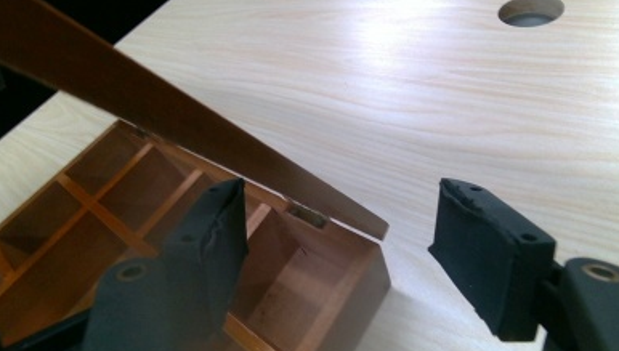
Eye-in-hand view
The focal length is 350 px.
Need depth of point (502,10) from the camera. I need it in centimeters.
32.1
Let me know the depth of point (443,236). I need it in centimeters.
9.7
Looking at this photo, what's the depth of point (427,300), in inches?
7.5
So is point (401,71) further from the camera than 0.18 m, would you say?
Yes
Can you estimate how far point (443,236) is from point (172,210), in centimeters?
17.5
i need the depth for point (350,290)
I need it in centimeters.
15.0
